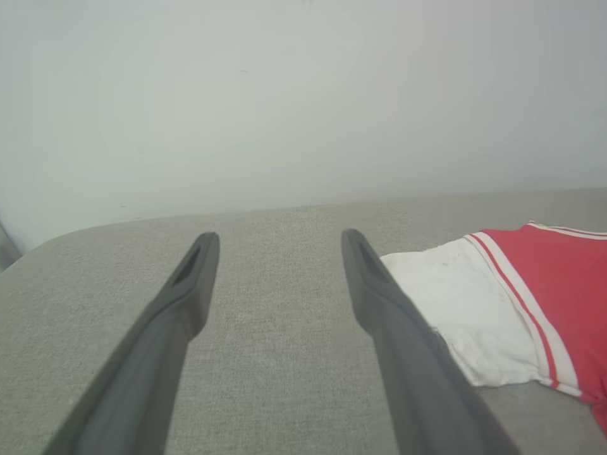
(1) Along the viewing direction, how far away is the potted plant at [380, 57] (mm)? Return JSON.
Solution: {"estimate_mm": null}
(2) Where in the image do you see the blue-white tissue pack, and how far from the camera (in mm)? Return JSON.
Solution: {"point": null, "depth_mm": null}
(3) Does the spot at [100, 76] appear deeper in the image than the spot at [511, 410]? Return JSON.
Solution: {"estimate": true}
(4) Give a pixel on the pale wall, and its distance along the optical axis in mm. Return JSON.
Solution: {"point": [296, 95], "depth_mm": 502}
